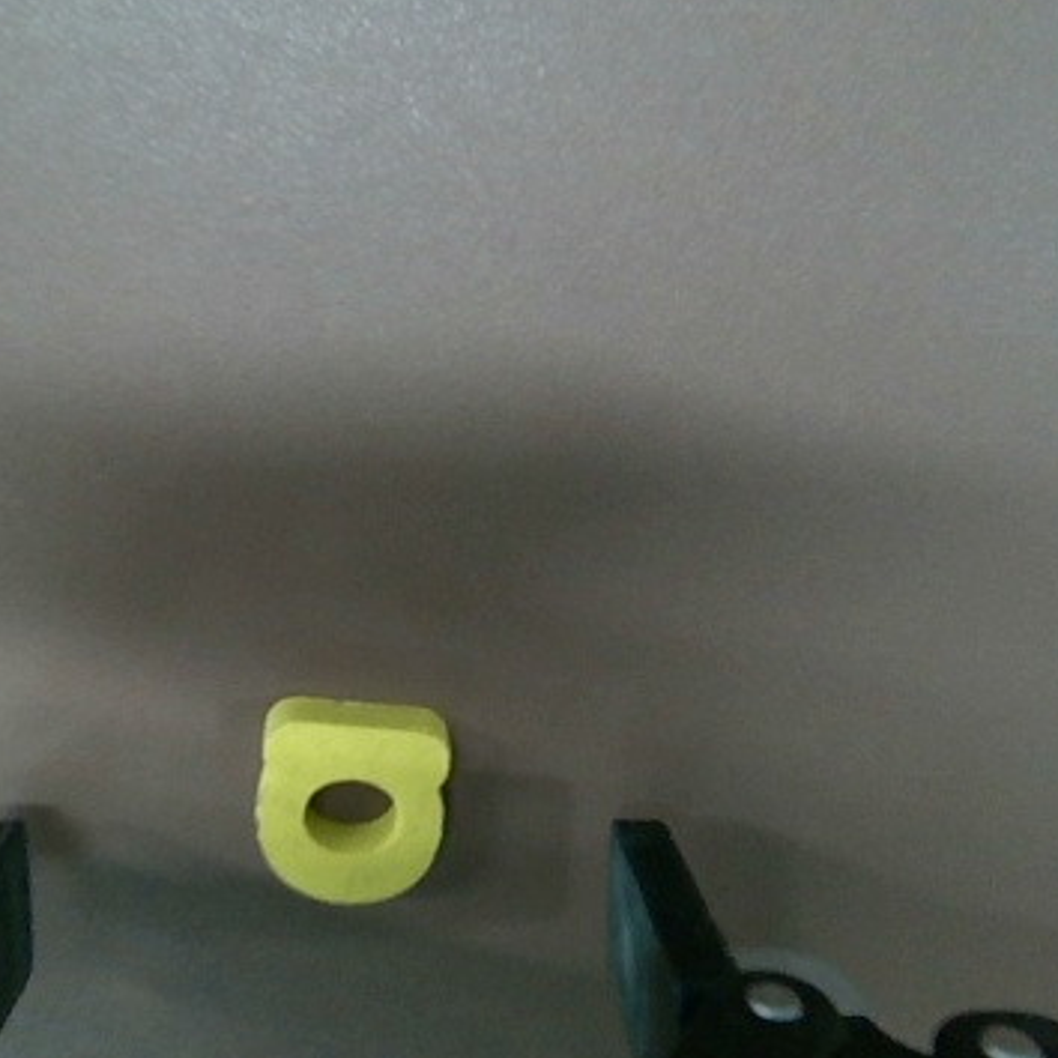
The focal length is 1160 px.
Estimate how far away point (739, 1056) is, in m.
0.10
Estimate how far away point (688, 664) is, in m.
0.15
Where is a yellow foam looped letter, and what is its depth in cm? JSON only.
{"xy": [318, 739], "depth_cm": 14.5}
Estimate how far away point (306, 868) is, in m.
0.15
